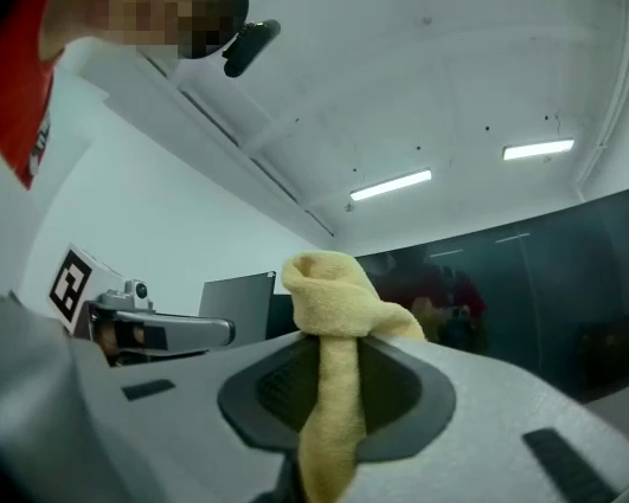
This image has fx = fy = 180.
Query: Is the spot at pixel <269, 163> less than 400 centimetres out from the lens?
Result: Yes.
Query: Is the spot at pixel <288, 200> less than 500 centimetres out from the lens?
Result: Yes.
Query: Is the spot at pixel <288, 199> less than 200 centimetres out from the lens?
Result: No.
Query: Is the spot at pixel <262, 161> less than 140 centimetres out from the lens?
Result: No.
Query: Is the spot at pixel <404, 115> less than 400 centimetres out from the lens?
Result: Yes.
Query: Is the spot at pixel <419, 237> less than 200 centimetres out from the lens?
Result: No.
